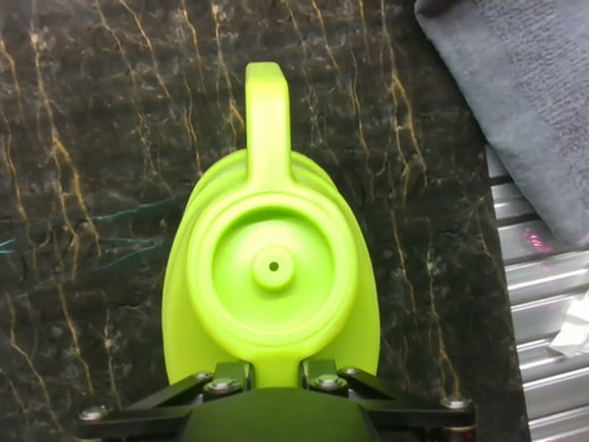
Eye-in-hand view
Question: depth of the grey cloth at pixel (554, 100)
(Unit: centimeters) Use a full sentence.
Answer: The grey cloth at pixel (554, 100) has a depth from the camera of 49.9 cm.

Question: So how far away from us is the spot at pixel (31, 171) in this picture? (Unit: centimeters) Use a full sentence.
Answer: The camera's distance to the spot at pixel (31, 171) comes out to 45.1 cm.

Question: How far off is the spot at pixel (141, 290) from whoever took this picture? (Unit: centimeters) Use a full sentence.
Answer: From the viewpoint of this photo, the spot at pixel (141, 290) is 47.4 cm away.

Question: If I drew a straight line from the grey cloth at pixel (554, 100) to the spot at pixel (104, 87), how long would it be? (Unit: centimeters) Use a full sentence.
Answer: The distance separating the grey cloth at pixel (554, 100) and the spot at pixel (104, 87) is roughly 39.0 cm.

Question: Check whether the distance from the camera to the spot at pixel (120, 101) is below 28 cm. Reply YES or NO.
Answer: NO

Question: Would you say the spot at pixel (104, 87) lies more than 20 cm from where the camera is? Reply YES or NO.
Answer: YES

Question: Which lies at a shorter distance from the camera: the spot at pixel (104, 39) or the spot at pixel (446, 337)? Use a full sentence.
Answer: In the depth comparison of the spot at pixel (104, 39) and the spot at pixel (446, 337), the closer one is the spot at pixel (104, 39).

Question: Camera distance of the spot at pixel (209, 152)? (Unit: centimeters) Use a full sentence.
Answer: The spot at pixel (209, 152) appears at a camera distance of 47.4 cm.

